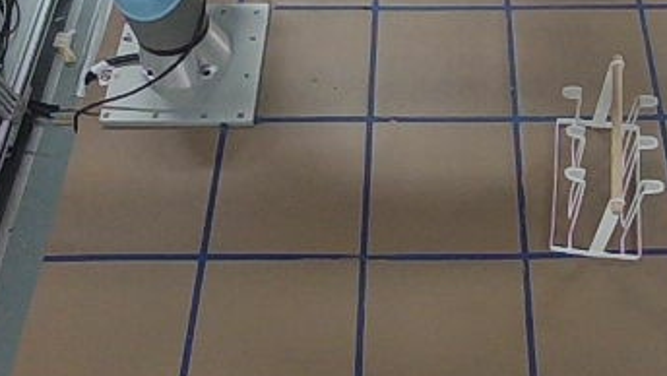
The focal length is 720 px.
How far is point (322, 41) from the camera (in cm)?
126.4
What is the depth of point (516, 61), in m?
1.243
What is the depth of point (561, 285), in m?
1.038
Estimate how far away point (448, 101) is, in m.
1.199
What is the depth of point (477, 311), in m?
1.024
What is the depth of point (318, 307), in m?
1.026
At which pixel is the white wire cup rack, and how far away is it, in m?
(594, 194), 1.105 m
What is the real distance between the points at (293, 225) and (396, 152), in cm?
19.9
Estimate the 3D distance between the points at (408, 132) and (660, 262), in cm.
43.9
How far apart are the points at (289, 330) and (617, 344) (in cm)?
46.0
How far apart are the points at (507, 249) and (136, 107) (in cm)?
64.7
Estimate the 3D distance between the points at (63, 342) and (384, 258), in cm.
46.3
